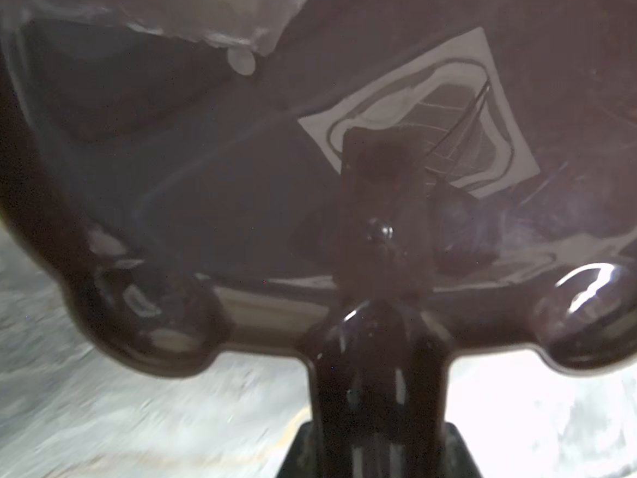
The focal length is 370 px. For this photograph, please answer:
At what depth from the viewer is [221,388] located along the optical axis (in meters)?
0.149

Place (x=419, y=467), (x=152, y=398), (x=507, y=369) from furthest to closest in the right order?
(x=152, y=398) > (x=507, y=369) > (x=419, y=467)

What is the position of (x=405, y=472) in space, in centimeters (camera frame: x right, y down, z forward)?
(1.8, 4.4, 7.1)

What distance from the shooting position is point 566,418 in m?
0.123

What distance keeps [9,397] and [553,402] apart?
21.0cm

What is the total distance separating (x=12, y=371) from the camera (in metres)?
0.165

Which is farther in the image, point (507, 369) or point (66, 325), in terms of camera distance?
point (66, 325)

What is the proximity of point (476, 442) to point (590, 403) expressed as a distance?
0.045m

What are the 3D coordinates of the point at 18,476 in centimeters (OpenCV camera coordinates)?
(-12.0, 9.1, 17.5)

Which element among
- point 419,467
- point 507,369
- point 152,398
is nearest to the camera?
point 419,467

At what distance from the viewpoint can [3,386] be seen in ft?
0.548

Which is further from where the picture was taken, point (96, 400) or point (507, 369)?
point (96, 400)

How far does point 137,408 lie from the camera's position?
158 millimetres

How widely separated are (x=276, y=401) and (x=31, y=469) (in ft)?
0.353

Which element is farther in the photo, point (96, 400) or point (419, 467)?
point (96, 400)

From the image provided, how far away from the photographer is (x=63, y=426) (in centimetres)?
16.6

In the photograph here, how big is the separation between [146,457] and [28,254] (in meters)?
0.085

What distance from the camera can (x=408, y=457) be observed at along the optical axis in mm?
72

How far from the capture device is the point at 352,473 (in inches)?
2.85

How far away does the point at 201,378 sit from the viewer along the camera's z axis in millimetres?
149

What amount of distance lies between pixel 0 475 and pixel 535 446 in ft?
0.712

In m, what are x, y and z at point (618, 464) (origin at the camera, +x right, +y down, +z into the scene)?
(0.115, 0.082, 0.122)
